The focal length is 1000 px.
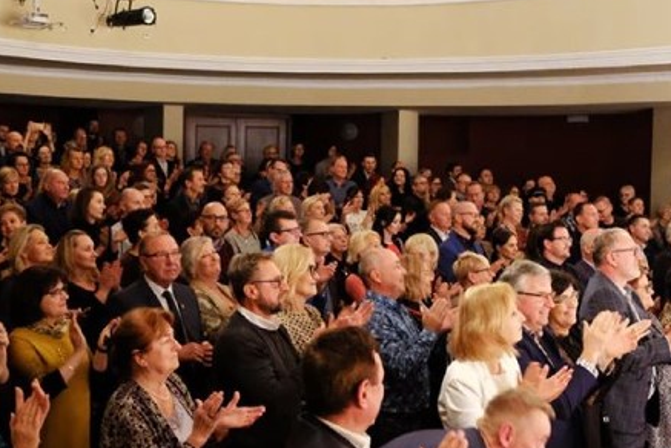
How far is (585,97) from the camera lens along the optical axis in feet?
36.0

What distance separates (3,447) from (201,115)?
36.3 feet

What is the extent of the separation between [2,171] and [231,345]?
4.29 metres

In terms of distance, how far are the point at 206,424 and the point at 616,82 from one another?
8.85 m

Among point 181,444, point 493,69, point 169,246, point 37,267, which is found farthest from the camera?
point 493,69

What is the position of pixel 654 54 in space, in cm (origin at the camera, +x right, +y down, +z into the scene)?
(314, -167, 994)

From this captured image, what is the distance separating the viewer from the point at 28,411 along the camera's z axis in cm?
227

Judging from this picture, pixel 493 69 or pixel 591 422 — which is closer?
pixel 591 422

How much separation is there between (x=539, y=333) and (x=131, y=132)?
32.2 ft

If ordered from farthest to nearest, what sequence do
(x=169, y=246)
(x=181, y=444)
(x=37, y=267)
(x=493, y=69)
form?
(x=493, y=69) > (x=169, y=246) > (x=37, y=267) > (x=181, y=444)

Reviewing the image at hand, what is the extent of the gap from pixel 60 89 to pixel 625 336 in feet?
29.1

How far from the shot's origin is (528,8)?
10.7m

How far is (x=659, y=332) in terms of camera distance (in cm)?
399

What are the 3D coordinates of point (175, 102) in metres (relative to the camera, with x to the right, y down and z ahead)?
(-1.88, -1.44, 11.74)

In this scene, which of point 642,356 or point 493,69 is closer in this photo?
point 642,356

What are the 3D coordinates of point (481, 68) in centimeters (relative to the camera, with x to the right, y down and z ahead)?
(160, -171, 1104)

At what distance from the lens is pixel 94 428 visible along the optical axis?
3531 mm

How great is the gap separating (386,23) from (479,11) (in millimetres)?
1085

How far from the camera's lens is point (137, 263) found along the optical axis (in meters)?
4.53

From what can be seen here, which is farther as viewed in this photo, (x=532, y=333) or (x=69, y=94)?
(x=69, y=94)

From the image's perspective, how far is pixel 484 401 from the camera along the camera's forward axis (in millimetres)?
3012

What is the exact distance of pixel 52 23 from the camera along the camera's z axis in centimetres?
1017

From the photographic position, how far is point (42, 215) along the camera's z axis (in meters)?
6.42
